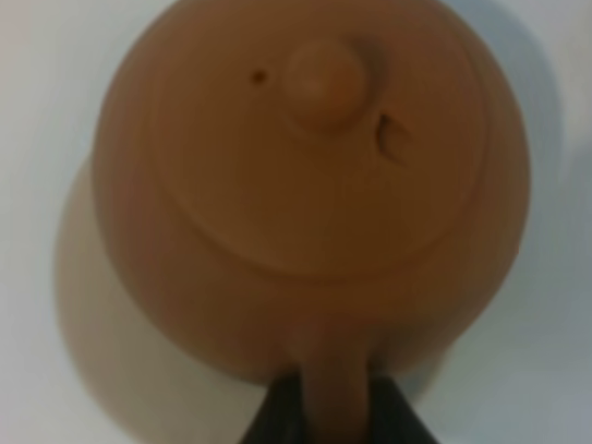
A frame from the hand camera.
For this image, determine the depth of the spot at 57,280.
about 18.7 centimeters

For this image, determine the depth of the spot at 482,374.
about 18.2 centimeters

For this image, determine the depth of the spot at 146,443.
about 18.0 centimeters

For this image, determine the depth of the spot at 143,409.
about 18.1 centimeters

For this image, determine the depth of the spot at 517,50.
about 19.2 centimeters

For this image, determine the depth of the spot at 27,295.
about 19.4 centimeters

